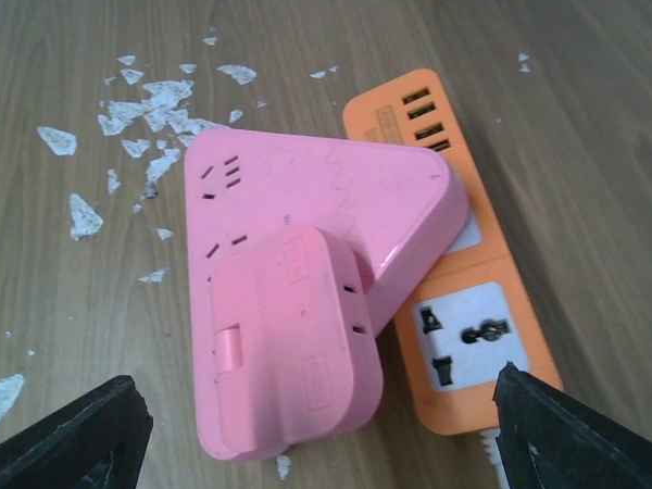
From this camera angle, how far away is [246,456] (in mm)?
135

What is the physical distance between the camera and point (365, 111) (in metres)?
0.207

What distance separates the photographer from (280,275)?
0.441ft

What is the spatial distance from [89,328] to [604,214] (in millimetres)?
259

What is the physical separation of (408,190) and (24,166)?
238 millimetres

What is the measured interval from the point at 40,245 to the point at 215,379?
14.4 centimetres

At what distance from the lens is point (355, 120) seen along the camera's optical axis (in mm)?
208

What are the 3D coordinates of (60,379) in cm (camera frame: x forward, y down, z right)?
(19.4, 6.3, -12.4)

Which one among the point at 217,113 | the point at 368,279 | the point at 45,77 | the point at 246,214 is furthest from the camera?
the point at 45,77

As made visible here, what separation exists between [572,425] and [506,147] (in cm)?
19.3

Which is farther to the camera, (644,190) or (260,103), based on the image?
(260,103)

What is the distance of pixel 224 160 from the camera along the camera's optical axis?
196mm

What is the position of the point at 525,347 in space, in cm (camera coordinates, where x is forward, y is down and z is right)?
(14.4, 3.5, 6.8)

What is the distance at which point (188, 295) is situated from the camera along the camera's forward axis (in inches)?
8.18

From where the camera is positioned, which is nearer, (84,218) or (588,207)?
(588,207)

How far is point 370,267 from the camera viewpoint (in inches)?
5.66

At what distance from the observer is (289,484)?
0.168m

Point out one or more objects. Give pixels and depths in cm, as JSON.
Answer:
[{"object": "pink plug", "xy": [286, 338], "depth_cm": 12.6}, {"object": "orange power strip", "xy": [465, 338], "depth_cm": 15.3}, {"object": "pink three-cornered socket block", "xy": [329, 197], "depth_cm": 16.1}]
